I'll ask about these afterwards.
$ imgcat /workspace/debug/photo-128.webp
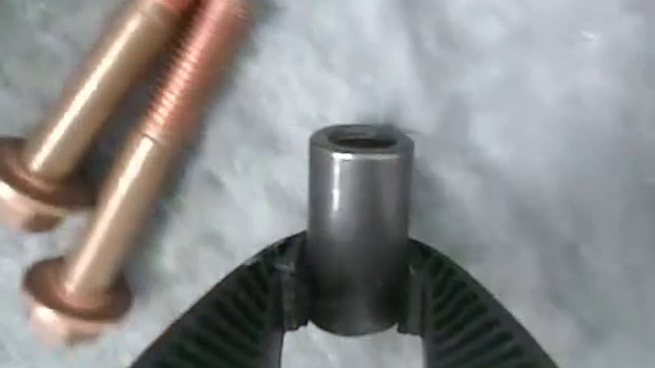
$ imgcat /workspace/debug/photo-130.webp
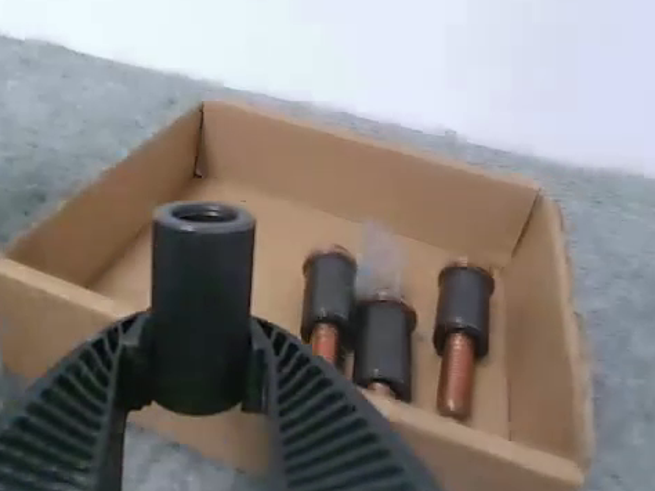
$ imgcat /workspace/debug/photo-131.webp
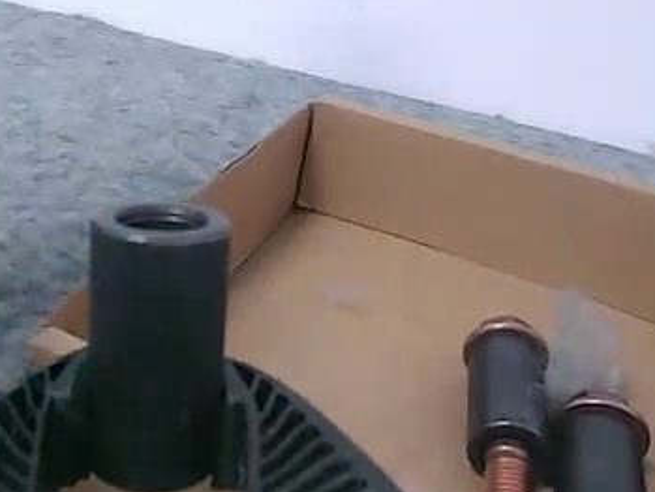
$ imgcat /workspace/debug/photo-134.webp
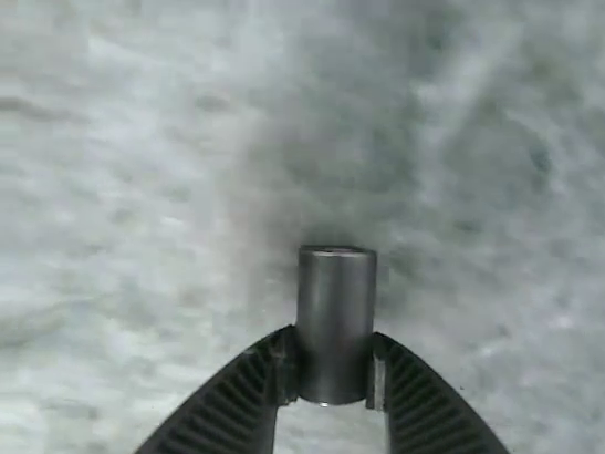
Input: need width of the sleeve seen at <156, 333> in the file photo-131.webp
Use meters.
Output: 0.018 m
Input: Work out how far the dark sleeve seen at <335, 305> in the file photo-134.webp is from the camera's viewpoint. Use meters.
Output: 0.114 m
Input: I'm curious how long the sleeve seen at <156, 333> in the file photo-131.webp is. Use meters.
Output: 0.038 m
